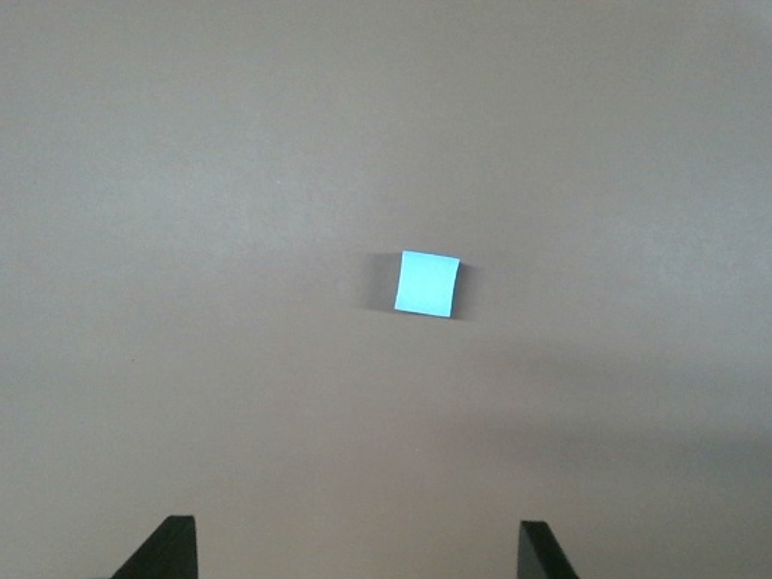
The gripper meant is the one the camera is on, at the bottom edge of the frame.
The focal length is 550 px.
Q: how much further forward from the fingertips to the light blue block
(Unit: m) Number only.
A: 0.416
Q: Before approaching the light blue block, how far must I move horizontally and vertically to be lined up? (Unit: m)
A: 0.045 to the right, 0.092 up
